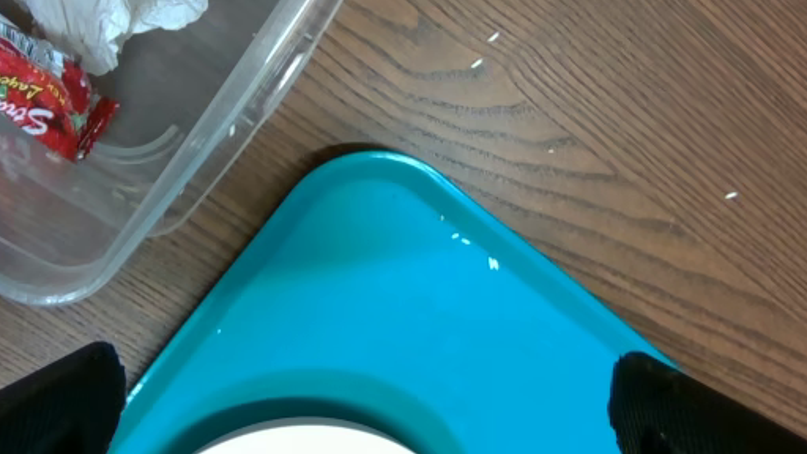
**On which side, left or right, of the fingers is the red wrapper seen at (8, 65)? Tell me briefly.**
Left, judging by the image.

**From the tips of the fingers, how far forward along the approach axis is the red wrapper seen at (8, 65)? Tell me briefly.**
Something like 4.8 inches.

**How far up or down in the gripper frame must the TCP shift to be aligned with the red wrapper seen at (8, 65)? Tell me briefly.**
It's 1.2 inches up.

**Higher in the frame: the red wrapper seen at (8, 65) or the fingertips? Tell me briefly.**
The red wrapper seen at (8, 65) is higher in the frame.

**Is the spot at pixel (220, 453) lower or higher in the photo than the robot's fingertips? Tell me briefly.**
The spot at pixel (220, 453) is lower in the photo.

